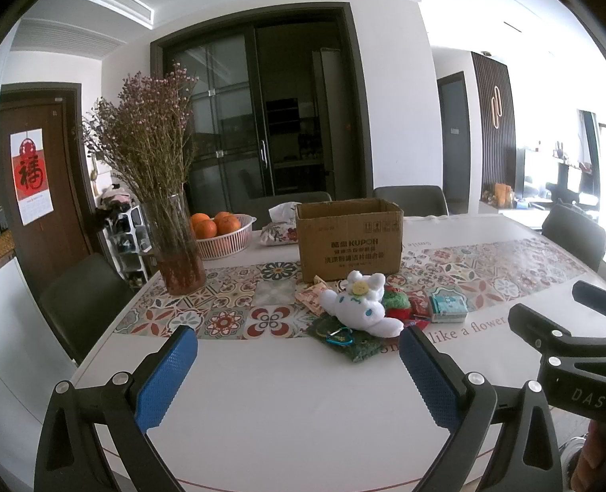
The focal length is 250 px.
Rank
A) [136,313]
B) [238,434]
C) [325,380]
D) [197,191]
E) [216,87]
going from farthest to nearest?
1. [197,191]
2. [216,87]
3. [136,313]
4. [325,380]
5. [238,434]

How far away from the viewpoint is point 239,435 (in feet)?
0.759

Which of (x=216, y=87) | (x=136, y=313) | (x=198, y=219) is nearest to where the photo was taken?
(x=136, y=313)

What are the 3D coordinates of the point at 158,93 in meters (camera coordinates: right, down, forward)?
(-0.302, -0.331, 0.377)

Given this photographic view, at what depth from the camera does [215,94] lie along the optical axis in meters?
1.498

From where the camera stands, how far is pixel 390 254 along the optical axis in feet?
1.729

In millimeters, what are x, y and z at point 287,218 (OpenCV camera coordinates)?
(-51, -89, 797)

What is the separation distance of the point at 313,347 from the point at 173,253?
15.24 inches

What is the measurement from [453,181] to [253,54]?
3.124 meters

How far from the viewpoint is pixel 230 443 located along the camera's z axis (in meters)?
0.219

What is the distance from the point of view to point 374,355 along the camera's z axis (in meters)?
0.341

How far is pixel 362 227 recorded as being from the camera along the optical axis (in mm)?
499

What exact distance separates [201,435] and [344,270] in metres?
0.431

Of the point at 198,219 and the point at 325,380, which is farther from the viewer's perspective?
the point at 198,219

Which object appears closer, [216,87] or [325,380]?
[325,380]

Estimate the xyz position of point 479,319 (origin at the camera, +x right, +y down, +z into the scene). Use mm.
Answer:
(339, 136, 362)

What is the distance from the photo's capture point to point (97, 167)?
4.572 ft

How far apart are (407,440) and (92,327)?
33.93 inches

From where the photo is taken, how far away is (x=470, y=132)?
2.356 metres

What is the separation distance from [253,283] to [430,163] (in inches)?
65.44

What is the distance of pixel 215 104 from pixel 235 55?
427 millimetres

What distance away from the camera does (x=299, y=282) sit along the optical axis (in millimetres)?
566

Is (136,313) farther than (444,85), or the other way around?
(444,85)
